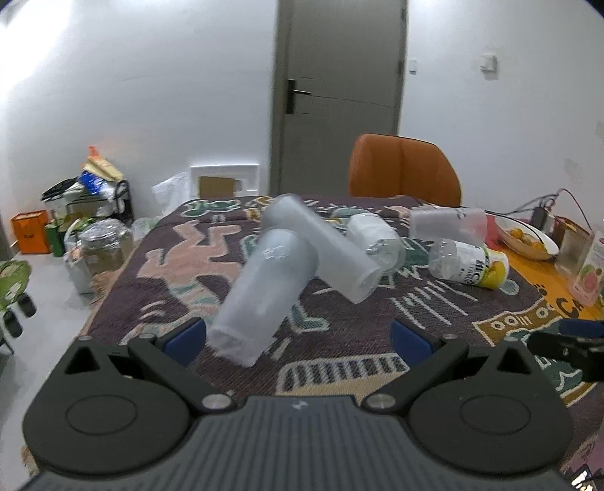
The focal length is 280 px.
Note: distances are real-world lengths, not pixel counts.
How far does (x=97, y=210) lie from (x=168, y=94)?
89.4cm

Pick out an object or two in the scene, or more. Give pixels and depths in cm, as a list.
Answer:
- orange chair (402, 170): 94.6 cm

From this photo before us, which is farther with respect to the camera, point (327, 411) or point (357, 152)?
point (357, 152)

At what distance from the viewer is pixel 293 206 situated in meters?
0.40

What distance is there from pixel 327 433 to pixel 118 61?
2084 millimetres

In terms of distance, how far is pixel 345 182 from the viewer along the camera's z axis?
190.1 centimetres

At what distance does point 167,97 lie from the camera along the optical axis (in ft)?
4.67

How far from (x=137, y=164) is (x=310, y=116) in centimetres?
119.2

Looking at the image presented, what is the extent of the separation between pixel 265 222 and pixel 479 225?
390mm

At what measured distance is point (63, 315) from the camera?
44.56 inches

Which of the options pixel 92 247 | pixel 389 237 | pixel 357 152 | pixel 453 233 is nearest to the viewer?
pixel 389 237

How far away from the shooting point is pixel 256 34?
132.2cm

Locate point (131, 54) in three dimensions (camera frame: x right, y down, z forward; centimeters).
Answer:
(-106.7, -126.4, 121.0)

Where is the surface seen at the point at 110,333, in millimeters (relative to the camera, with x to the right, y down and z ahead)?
(-216, 92, 260)

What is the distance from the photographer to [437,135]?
1.35m

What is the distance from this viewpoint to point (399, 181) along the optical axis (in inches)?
37.44

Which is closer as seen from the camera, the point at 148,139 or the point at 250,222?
the point at 250,222

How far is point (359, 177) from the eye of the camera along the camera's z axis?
0.85m
